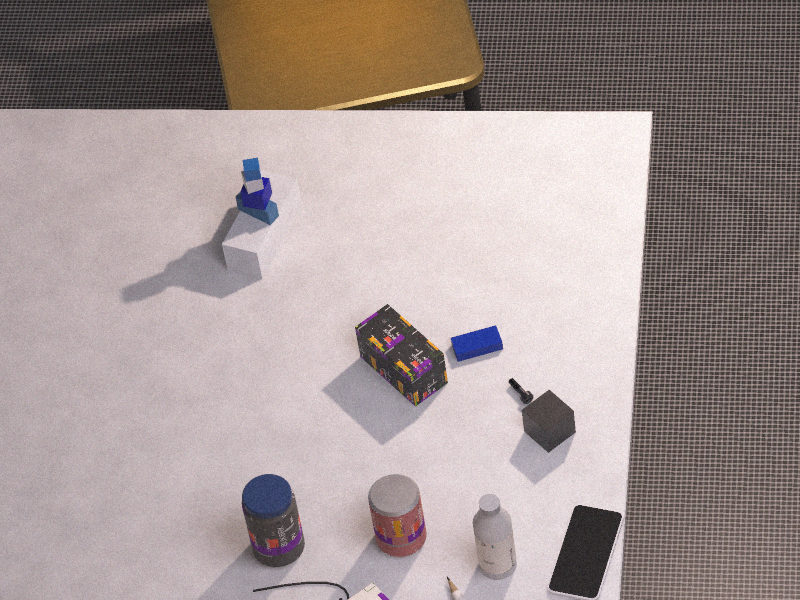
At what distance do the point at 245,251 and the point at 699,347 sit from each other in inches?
40.22

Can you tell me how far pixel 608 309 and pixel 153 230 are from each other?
74.1cm

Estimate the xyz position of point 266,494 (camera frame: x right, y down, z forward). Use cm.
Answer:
(-19.0, 27.6, 464.4)

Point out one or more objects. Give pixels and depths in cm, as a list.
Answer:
- bolt (521, 391): 486.6 cm

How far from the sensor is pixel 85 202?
5.209 m

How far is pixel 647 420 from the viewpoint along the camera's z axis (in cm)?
561.0

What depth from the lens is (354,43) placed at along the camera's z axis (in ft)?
18.384

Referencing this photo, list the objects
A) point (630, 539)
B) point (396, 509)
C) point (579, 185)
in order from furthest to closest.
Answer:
point (630, 539) → point (579, 185) → point (396, 509)

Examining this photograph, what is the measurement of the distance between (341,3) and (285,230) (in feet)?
2.254

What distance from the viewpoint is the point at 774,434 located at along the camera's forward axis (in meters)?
5.564

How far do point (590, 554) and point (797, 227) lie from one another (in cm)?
134.0

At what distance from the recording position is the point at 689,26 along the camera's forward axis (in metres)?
6.178

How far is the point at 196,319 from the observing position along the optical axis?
5035 mm

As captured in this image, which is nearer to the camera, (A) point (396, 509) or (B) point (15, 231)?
(A) point (396, 509)

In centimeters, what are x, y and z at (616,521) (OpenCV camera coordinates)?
(31.2, 31.9, 470.8)

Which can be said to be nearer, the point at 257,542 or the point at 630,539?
the point at 257,542

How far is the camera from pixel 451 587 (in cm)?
466.3

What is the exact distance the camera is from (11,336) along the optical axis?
16.573 feet
